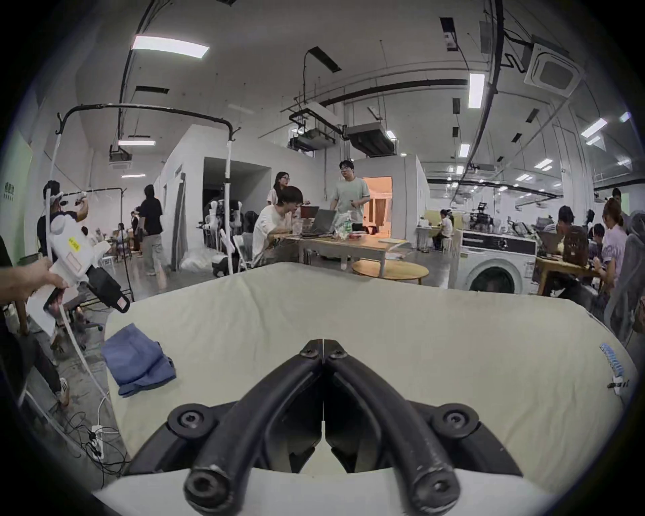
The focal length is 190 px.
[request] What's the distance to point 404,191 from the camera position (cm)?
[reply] 546.0 centimeters
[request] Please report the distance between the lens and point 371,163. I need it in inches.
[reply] 231.0 inches
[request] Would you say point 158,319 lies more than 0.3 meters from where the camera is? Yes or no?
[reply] Yes
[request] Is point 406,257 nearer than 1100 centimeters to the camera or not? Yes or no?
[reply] Yes
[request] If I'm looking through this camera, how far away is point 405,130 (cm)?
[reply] 587.9 centimeters
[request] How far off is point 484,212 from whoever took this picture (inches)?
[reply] 72.9 inches
